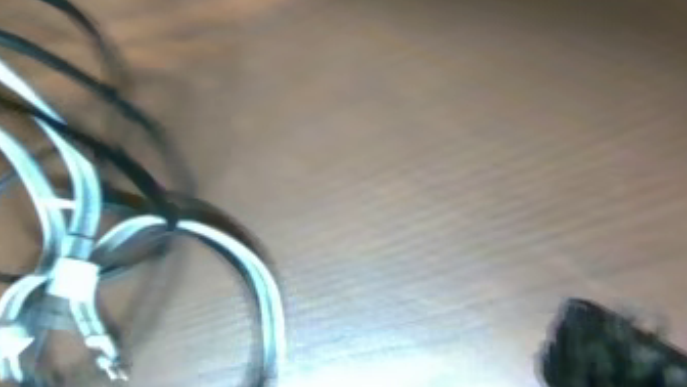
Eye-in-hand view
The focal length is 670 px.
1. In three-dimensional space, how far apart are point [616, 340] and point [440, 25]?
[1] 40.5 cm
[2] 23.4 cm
2
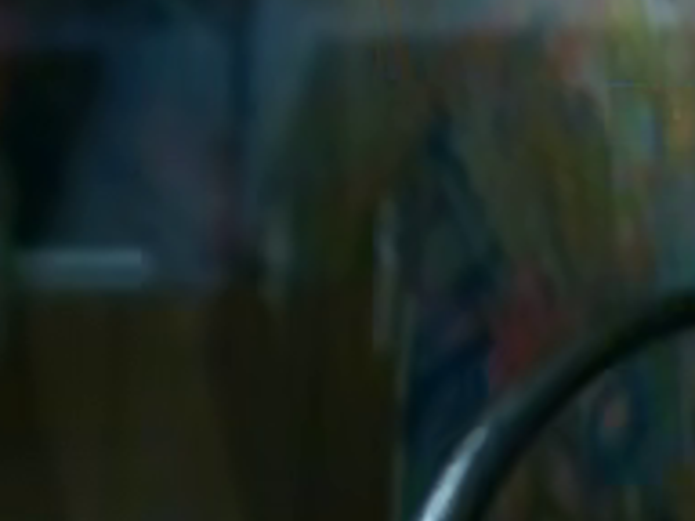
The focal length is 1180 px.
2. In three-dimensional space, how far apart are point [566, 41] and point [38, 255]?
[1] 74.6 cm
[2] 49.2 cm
2
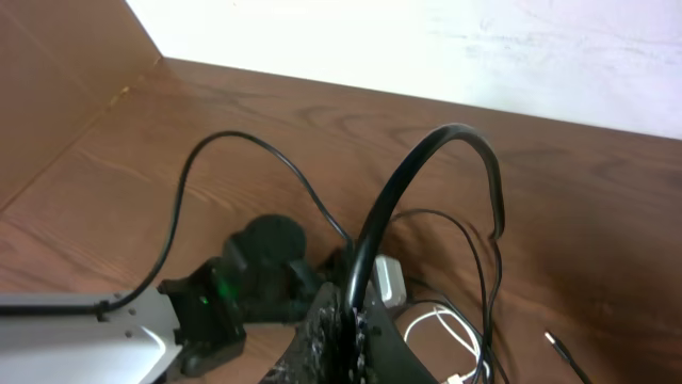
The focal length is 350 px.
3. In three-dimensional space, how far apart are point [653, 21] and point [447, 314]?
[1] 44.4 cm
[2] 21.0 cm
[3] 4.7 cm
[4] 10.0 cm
1
